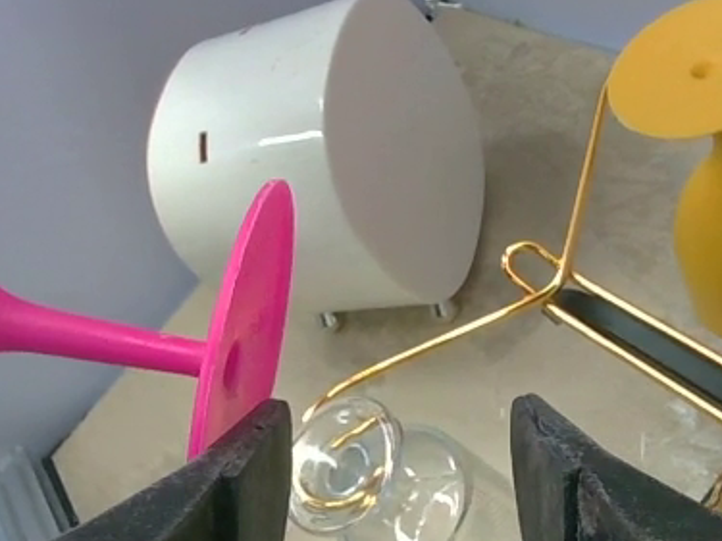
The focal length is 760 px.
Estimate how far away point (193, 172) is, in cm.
54.6
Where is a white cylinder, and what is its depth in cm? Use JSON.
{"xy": [339, 99], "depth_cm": 49.7}
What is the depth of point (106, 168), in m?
0.800
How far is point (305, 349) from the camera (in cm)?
74.0
